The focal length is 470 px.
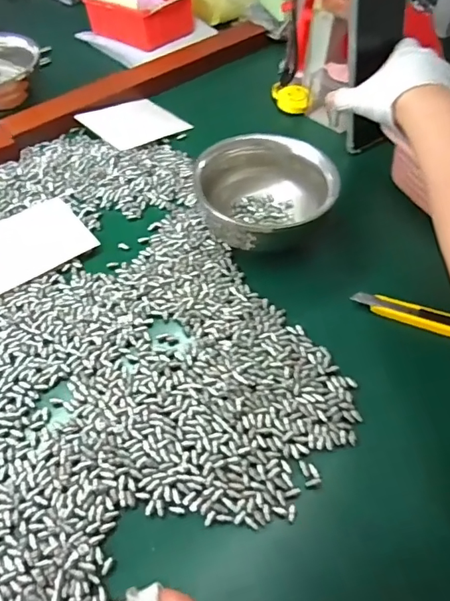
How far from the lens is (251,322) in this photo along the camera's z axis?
0.40m

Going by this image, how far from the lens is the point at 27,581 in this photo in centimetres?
27.8

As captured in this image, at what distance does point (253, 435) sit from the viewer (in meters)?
0.34

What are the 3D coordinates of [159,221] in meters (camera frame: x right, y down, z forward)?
(-0.066, -0.080, 0.466)

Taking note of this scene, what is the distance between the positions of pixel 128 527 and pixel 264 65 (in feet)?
2.14

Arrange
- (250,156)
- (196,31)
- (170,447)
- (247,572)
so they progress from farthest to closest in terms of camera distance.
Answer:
(196,31) > (250,156) > (170,447) > (247,572)

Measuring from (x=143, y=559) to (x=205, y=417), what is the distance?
0.10 m

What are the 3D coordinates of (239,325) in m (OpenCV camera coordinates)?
(0.012, 0.020, 0.393)

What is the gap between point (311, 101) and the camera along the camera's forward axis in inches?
22.67

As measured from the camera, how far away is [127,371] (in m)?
0.37

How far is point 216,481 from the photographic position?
31.8 cm

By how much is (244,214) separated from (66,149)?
8.73 inches

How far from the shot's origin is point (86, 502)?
1.003 feet

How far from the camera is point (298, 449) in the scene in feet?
1.10

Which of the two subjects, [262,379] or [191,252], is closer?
[262,379]

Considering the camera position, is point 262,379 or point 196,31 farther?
point 196,31

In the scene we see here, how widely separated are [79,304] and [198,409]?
0.465ft

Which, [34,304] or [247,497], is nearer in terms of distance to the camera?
[247,497]

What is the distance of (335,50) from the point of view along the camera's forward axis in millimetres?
547

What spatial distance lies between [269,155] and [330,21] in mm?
222

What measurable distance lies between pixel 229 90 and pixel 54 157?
1.138 feet

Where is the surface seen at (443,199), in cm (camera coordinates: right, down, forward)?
(15.0, -6.9, 32.9)

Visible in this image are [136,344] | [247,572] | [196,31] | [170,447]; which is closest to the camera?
[247,572]
